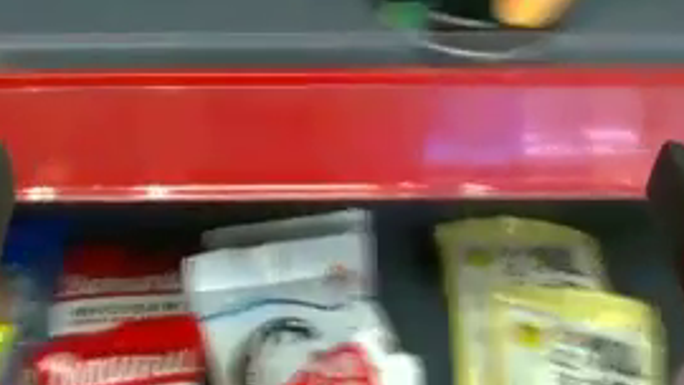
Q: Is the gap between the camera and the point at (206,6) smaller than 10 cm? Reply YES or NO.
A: NO
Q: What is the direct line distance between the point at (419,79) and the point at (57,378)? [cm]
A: 43.9 cm
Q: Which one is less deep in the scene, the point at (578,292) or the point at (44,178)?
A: the point at (44,178)
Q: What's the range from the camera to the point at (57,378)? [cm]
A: 58.6 cm
